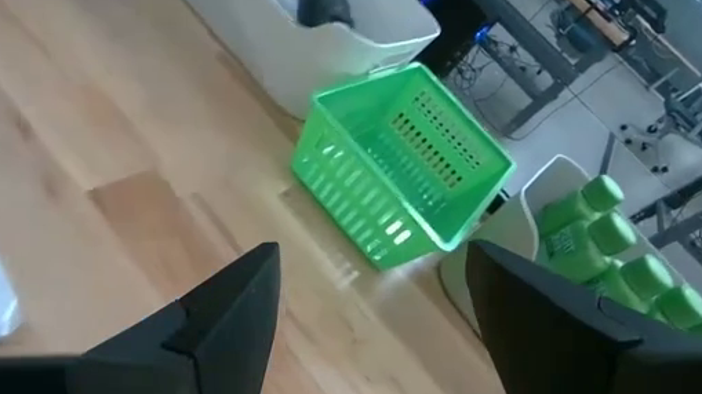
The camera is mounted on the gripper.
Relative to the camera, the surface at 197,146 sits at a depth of 25cm.
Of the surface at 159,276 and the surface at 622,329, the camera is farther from the surface at 159,276.
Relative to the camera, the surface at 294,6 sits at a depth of 41cm.
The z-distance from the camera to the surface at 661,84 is 326cm.
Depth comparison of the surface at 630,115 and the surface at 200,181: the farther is the surface at 630,115.
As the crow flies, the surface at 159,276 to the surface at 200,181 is 6cm.
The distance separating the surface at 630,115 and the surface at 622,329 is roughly 420cm.
